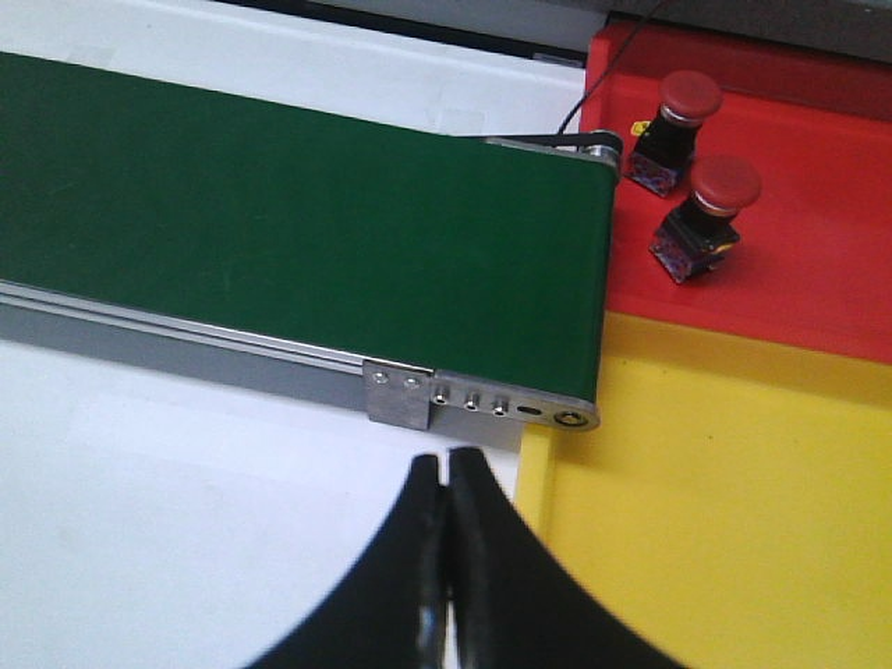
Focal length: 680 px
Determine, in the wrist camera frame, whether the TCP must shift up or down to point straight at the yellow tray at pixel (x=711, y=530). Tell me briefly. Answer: Down in the wrist-cam view.
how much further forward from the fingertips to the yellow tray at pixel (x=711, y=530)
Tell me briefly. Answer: Looks like 19.8 cm.
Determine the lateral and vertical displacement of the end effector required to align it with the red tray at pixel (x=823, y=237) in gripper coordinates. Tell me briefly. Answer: It's 24.8 cm right and 4.0 cm down.
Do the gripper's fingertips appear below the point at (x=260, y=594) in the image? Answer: No.
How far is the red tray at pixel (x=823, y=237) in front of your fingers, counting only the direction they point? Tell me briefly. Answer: Roughly 35.5 cm ahead of the tips.
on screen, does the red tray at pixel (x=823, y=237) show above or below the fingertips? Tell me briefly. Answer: In the picture, the red tray at pixel (x=823, y=237) is above the fingertips.
